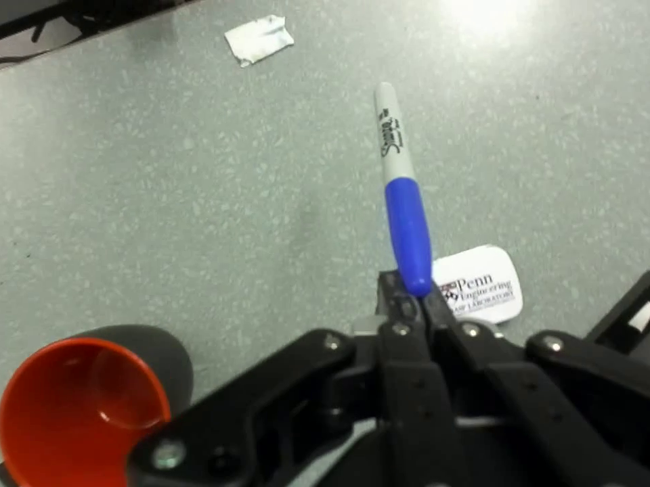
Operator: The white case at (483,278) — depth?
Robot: 32.1 cm
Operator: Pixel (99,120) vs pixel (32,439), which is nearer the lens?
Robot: pixel (32,439)
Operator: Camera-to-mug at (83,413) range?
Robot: 30.7 cm
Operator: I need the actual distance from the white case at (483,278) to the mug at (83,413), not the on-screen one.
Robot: 26.6 cm
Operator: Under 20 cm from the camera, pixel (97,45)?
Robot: no
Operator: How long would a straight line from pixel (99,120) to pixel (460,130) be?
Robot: 24.2 cm
